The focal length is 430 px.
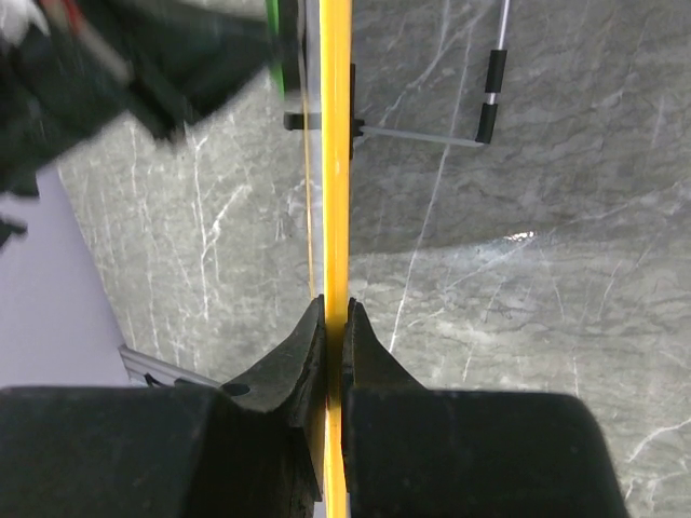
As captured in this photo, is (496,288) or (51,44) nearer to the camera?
(51,44)

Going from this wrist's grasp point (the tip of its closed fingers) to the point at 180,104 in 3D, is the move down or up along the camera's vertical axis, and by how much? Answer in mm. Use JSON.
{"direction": "up", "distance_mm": 106}

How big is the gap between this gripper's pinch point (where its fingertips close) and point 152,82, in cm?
17.4

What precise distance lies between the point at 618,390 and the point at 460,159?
211 mm

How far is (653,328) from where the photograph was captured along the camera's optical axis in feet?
0.941

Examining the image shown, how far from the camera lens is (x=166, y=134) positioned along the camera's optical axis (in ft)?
0.792

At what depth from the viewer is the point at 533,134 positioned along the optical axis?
11.19 inches

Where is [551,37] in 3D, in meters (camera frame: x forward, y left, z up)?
(0.258, -0.121, 0.135)

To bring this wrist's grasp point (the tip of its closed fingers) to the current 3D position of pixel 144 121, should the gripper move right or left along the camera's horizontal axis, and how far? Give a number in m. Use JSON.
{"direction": "left", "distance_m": 0.111}

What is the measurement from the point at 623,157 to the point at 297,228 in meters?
0.292

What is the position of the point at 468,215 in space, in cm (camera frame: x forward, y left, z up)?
(33.2, -8.9, 3.3)

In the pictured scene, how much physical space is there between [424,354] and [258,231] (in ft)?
0.740

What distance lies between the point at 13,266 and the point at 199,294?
0.360 meters

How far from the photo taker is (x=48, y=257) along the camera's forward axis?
73.4cm

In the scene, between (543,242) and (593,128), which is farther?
(543,242)

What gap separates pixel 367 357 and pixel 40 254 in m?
0.835

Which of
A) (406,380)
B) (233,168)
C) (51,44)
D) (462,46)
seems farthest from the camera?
(233,168)

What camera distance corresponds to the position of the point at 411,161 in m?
0.342

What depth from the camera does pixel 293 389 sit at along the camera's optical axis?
0.243ft

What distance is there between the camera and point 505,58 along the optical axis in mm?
276

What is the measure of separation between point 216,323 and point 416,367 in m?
0.317

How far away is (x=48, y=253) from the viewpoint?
733 millimetres

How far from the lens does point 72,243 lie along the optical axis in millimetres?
762

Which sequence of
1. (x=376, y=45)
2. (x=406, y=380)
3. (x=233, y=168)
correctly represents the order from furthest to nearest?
(x=233, y=168) > (x=376, y=45) > (x=406, y=380)

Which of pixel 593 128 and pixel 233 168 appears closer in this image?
pixel 593 128

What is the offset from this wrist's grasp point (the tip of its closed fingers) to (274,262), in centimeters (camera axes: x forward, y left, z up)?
(33.3, 8.5, 1.2)

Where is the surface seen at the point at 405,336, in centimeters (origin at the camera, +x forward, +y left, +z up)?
(41.5, -5.0, -7.7)
